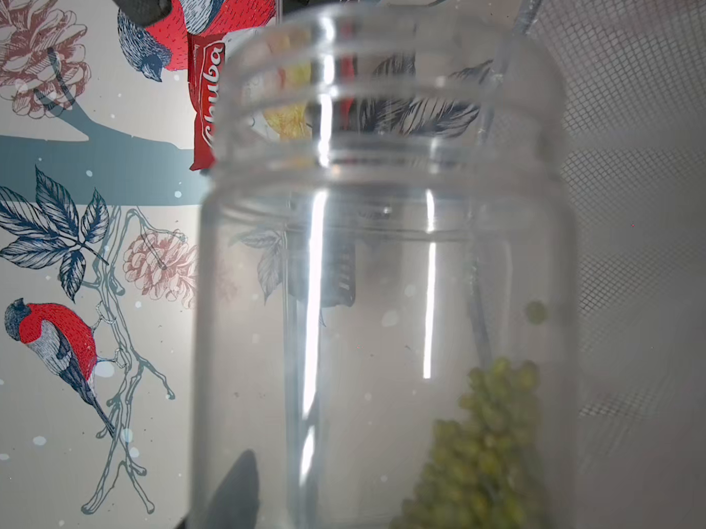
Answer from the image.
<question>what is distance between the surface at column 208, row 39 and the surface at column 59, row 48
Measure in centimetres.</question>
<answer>23.6</answer>
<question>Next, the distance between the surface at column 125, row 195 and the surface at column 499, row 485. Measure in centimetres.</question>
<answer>63.8</answer>
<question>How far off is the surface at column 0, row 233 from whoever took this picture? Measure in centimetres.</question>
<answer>54.3</answer>
